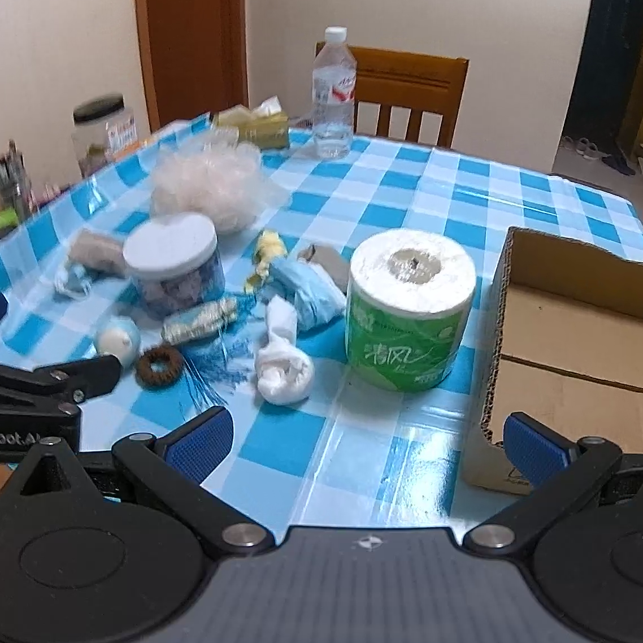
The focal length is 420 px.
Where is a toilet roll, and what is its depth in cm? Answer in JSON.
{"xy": [411, 291], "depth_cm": 29.3}
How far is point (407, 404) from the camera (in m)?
0.34
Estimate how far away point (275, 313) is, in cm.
35.9
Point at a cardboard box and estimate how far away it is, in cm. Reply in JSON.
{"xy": [592, 342], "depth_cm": 38.1}
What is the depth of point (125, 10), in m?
1.04
